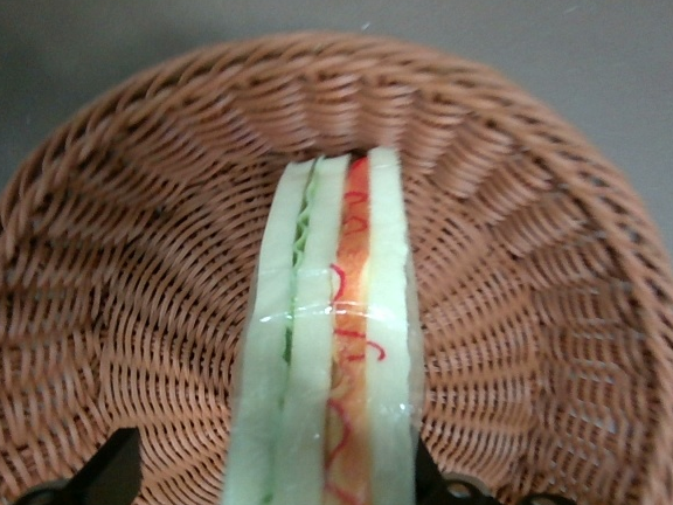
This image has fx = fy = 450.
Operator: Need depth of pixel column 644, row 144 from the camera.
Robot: 8.3 inches.
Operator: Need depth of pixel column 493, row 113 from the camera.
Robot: 6.6 inches.
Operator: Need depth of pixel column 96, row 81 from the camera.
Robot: 8.2 inches.
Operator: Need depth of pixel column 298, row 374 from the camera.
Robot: 5.2 inches.
